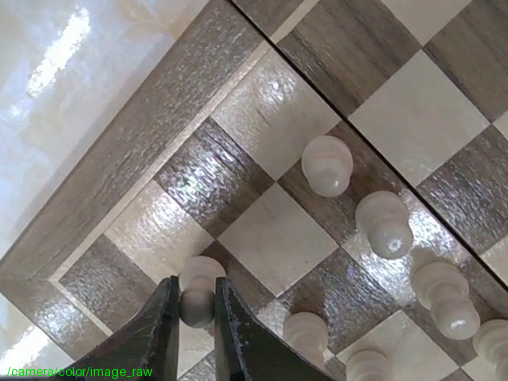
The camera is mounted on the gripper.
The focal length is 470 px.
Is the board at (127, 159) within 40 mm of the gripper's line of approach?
yes

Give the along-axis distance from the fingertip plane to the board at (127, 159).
Roughly 42 mm ahead of the tips.

